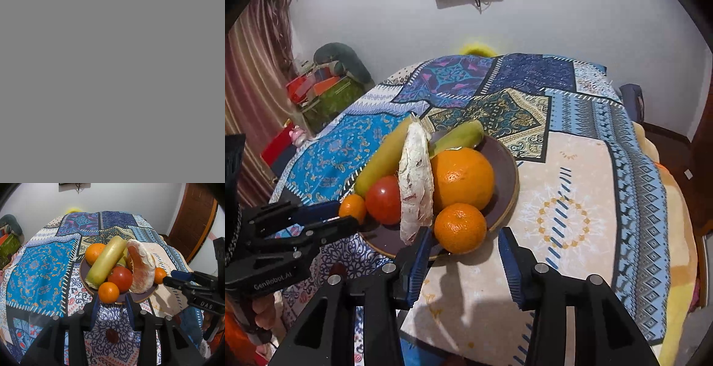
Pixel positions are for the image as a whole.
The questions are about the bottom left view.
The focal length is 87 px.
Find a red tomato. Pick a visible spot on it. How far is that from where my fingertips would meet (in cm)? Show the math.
Where the fingertips would meet: at (112, 296), depth ≈ 13.1 cm
Red tomato: at (120, 279), depth ≈ 14.9 cm
Ahead = object depth - fingertip depth = 14.9 - 13.1 = 1.8 cm
Right of the fingertips ≈ 1.4 cm
Down from the fingertips ≈ -2.6 cm
Distance = √(ahead² + right² + down²) = √(1.8² + 1.4² + (-2.6)²) = 3.5 cm
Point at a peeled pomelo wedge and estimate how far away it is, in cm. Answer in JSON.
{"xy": [141, 270], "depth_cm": 15.2}
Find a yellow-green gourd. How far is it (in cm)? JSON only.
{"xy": [107, 262], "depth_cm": 15.8}
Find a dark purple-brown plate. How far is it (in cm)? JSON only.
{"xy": [84, 273], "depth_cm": 18.6}
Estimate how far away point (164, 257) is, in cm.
27.7
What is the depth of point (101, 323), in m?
0.138
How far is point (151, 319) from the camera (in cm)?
6.1
